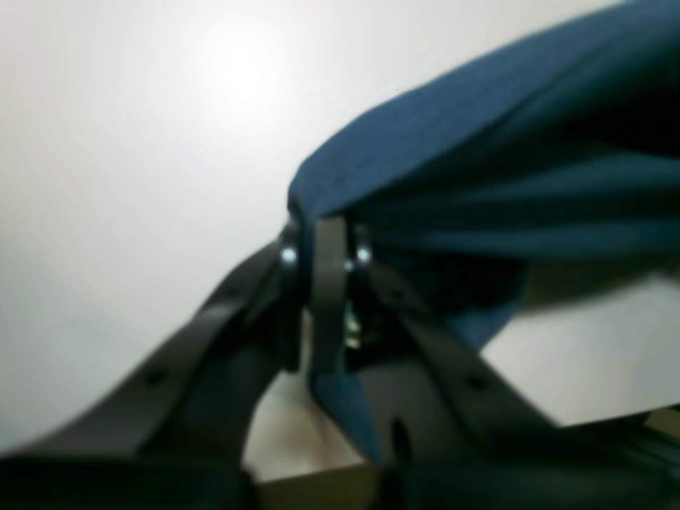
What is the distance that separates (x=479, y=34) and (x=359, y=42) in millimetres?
66

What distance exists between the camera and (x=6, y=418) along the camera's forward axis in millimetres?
165

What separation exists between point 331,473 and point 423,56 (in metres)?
0.218

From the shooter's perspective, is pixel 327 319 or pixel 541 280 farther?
pixel 541 280

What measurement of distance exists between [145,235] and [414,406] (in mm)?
156

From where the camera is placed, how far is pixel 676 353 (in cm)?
21.8

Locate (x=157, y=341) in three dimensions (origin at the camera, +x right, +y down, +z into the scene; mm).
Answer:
(-87, 41, 177)

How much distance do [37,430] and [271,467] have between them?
110 mm

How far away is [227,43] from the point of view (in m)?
0.190

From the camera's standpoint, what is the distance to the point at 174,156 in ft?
0.602

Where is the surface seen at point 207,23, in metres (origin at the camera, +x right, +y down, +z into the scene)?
(-0.066, -0.115, 0.188)

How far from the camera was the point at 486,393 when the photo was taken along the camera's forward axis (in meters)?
0.062

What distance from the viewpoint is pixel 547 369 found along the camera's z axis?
207 mm

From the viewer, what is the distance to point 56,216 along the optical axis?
17.2 cm

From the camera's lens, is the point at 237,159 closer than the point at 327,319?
No

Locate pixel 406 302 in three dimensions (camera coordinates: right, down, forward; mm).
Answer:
(15, 10, 86)

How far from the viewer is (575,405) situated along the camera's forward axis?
8.14 inches

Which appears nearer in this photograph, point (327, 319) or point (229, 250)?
point (327, 319)

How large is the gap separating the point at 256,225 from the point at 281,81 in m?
0.074

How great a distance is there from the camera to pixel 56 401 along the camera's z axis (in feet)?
0.554

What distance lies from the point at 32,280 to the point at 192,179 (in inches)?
3.44
